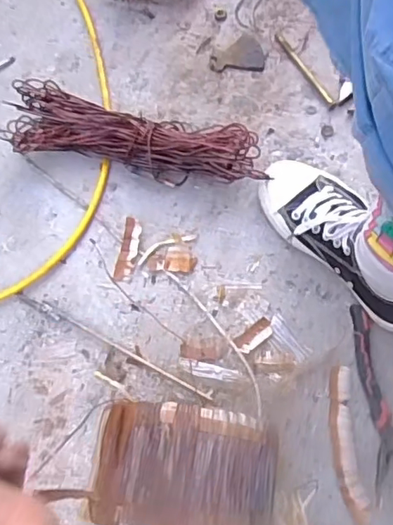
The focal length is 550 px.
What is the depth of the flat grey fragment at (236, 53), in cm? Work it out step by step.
Endpoints: (210, 56), (265, 56)
Real size ~ 7.7 cm
Size in pixels = 265 - 210 = 55 px
Depth = focal length * real size / size in pixels = 550 * 7.7 / 55 = 77.0 cm
